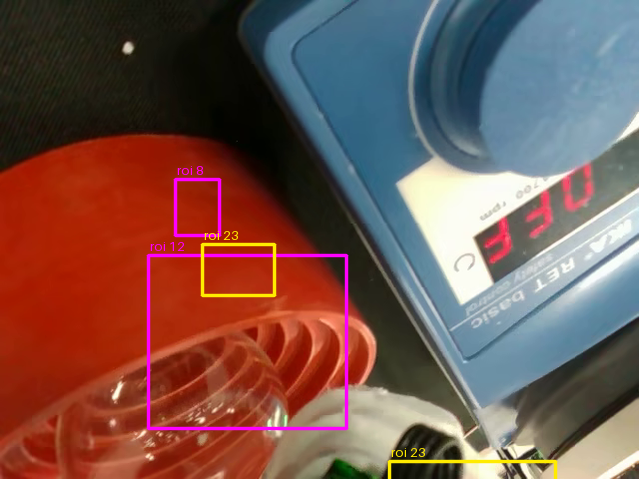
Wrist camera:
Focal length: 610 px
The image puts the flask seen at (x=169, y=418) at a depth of 12.8 centimeters.
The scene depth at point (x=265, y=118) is 13.5 centimeters.
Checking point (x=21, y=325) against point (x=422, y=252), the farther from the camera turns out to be point (x=422, y=252).
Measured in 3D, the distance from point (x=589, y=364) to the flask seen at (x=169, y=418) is 12.3 centimeters.
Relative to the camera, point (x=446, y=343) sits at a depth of 14.0 centimeters.
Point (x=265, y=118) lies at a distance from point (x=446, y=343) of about 6.6 centimeters.
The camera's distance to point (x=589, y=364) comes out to 18.1 centimeters.
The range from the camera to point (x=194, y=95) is 12.2 centimeters.
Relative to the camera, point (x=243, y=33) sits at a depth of 9.8 centimeters.
